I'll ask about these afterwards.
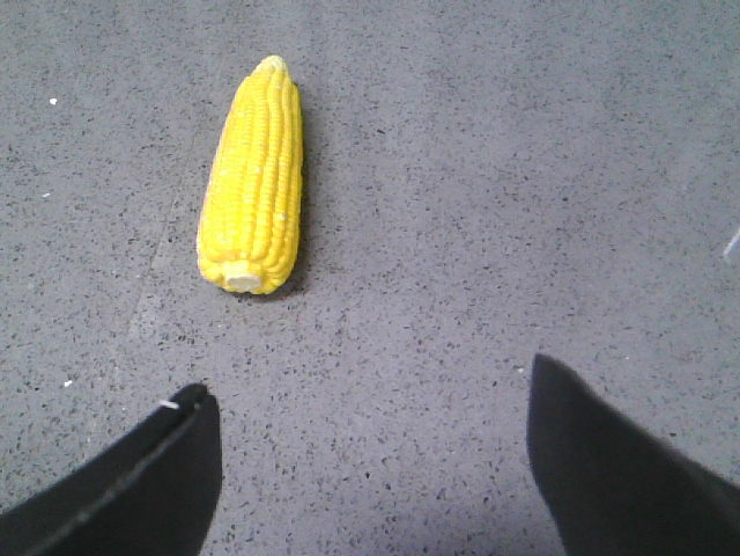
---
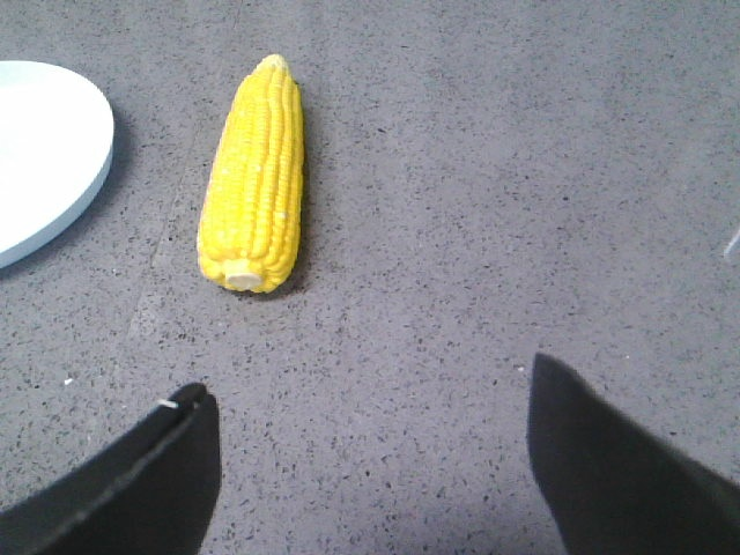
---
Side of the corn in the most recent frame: left.
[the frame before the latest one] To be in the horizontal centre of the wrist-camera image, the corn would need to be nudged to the right.
